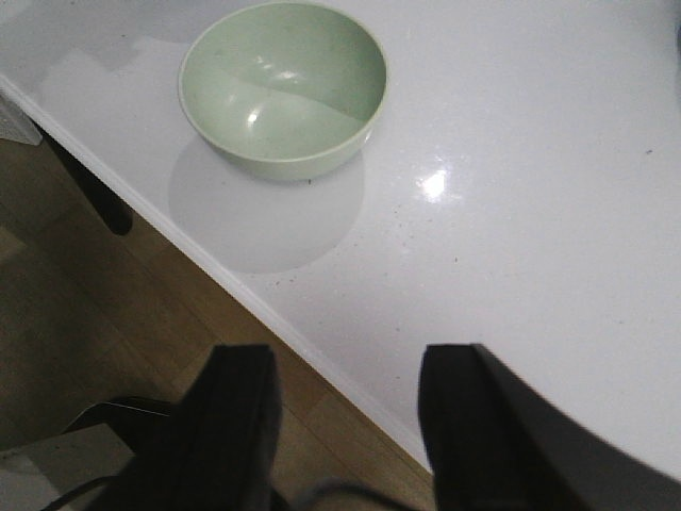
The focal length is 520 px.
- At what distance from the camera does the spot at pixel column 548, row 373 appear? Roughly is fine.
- 31 centimeters
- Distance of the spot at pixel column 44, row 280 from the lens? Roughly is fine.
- 114 centimeters
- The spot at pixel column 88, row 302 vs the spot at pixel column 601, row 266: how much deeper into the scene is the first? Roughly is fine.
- 77 centimeters
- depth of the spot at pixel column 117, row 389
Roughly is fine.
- 104 centimeters
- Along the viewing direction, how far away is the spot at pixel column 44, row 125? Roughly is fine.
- 39 centimeters
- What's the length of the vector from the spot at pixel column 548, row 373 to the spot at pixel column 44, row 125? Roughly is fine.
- 39 centimeters
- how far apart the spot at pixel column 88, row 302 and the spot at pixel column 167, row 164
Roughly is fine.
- 86 centimeters
